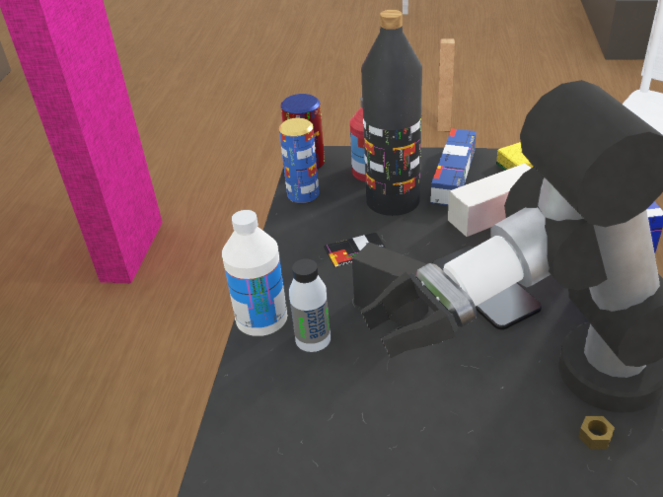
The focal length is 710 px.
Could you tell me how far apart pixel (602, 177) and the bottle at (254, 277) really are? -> Roughly 17.6 inches.
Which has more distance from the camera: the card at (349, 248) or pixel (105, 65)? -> Pixel (105, 65).
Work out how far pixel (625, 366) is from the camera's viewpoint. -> Roughly 31.0 inches.
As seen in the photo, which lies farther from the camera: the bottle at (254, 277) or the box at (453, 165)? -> The box.
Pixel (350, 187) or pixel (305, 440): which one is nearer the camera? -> Pixel (305, 440).
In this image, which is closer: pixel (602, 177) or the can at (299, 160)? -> Pixel (602, 177).
